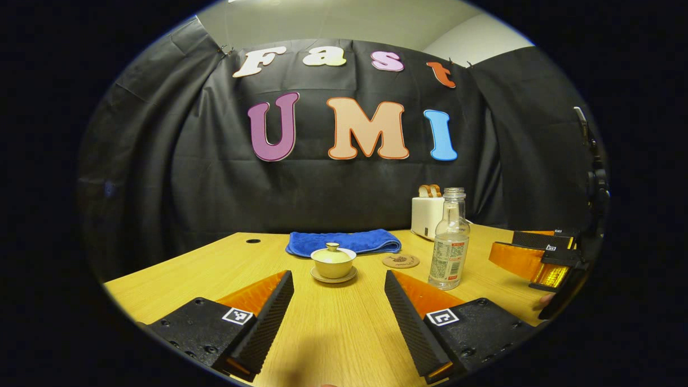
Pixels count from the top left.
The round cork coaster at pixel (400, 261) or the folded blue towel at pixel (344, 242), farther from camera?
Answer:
The folded blue towel is further away.
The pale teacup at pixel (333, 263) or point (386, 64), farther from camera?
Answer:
Point (386, 64) is further away.
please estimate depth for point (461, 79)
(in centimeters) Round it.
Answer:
Depth: 73 cm.
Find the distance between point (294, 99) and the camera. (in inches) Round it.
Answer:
Maybe 22 in.
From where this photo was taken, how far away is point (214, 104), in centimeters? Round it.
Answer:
About 60 cm.
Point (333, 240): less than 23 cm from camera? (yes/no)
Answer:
no
